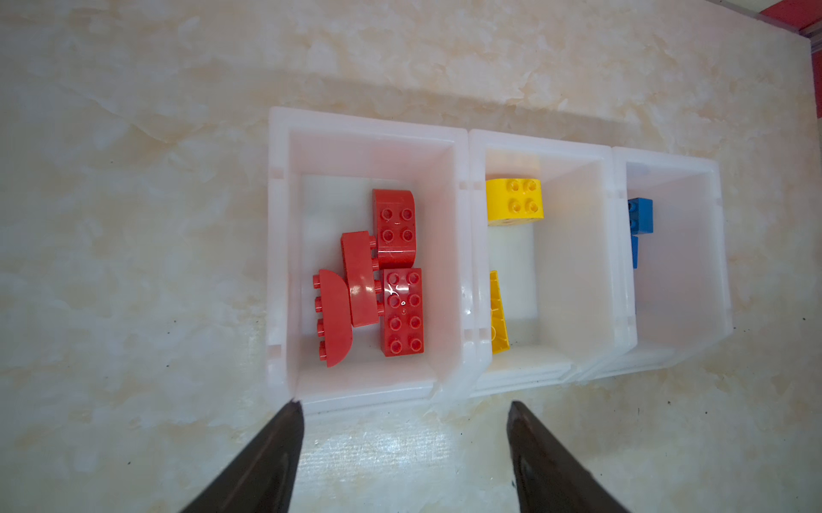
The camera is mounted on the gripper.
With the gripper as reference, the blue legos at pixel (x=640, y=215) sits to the right.
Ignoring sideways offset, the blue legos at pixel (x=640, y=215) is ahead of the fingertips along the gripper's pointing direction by 8.0 in.
